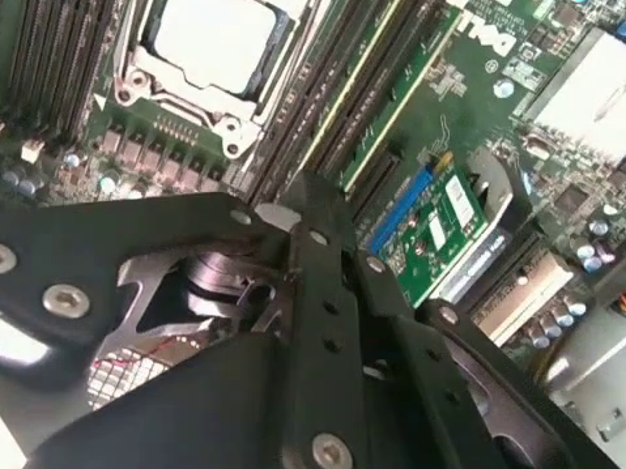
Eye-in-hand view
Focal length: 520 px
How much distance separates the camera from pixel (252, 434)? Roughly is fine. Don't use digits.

Seven centimetres

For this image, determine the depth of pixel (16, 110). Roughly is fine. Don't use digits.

Twenty-four centimetres

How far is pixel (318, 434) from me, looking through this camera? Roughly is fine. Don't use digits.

Seven centimetres

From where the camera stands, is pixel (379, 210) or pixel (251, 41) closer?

Pixel (251, 41)

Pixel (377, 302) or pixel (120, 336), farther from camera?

Pixel (377, 302)

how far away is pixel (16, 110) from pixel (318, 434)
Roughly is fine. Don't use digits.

Twenty-four centimetres

